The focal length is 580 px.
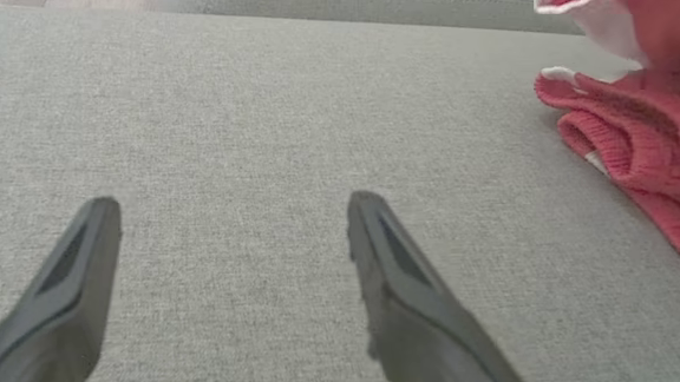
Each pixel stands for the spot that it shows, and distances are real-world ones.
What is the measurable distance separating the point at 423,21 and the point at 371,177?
43.6cm

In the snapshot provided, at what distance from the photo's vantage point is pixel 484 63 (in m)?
0.412

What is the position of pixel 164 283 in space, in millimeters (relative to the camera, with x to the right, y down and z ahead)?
(-65, 35, 209)

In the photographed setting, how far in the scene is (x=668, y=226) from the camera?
29.2cm

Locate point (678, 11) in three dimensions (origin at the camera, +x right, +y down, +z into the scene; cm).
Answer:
(14.7, -8.0, 27.6)

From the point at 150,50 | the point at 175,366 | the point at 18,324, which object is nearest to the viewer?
the point at 18,324

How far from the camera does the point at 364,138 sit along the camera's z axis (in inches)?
11.92

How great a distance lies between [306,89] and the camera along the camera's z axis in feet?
1.092

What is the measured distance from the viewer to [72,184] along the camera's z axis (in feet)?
0.765

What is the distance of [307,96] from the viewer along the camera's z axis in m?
0.326

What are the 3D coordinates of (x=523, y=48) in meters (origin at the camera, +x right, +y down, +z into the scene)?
(0.133, -0.106, 0.450)

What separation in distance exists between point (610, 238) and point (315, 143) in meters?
0.140

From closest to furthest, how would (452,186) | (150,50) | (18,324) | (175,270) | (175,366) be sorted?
(18,324)
(175,366)
(175,270)
(452,186)
(150,50)

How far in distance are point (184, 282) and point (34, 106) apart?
0.136 meters

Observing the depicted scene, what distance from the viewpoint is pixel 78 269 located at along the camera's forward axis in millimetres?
82

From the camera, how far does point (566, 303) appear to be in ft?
0.816

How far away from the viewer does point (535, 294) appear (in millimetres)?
248

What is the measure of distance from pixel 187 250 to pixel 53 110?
0.116m

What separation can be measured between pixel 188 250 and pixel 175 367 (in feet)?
0.163

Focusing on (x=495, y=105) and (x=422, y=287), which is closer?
(x=422, y=287)

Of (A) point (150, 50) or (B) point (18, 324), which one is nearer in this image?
(B) point (18, 324)

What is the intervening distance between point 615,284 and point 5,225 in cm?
25.1

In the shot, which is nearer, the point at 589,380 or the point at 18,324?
the point at 18,324
